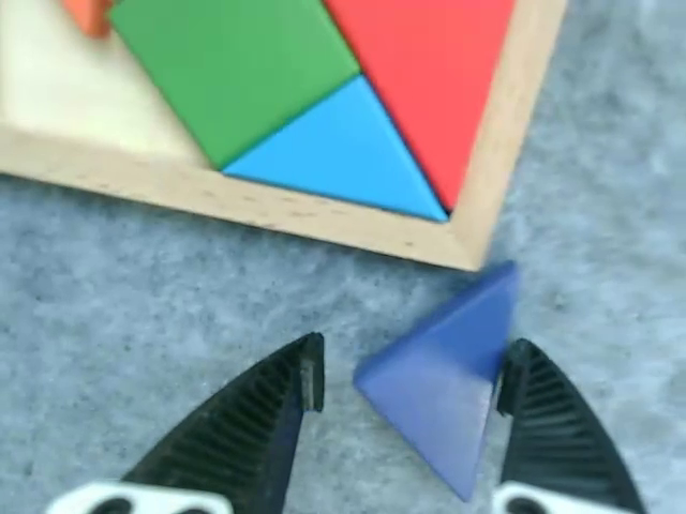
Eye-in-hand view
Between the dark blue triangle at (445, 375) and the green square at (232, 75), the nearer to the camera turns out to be the green square.
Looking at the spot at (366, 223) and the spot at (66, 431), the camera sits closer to the spot at (366, 223).
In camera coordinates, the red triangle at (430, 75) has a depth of 9.2 cm.
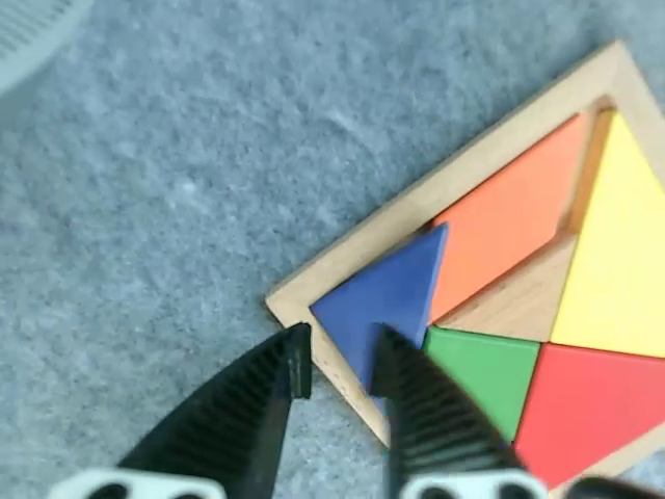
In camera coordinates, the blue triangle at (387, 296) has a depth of 13.9 cm.
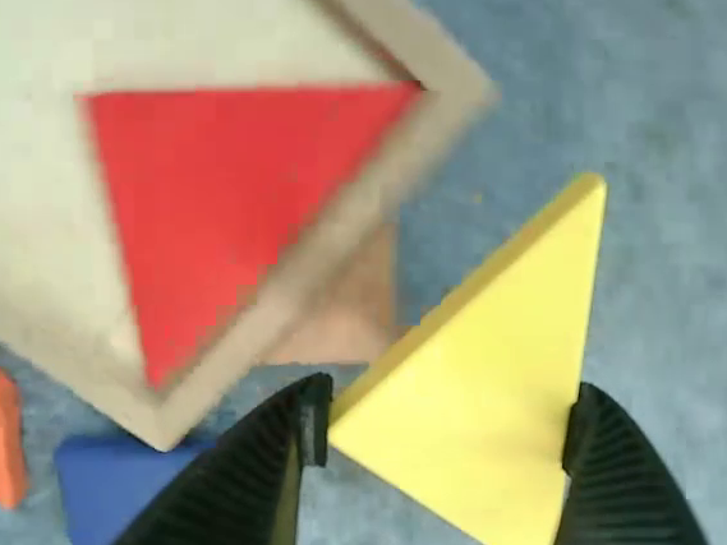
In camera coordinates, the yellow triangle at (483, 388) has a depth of 10.7 cm.
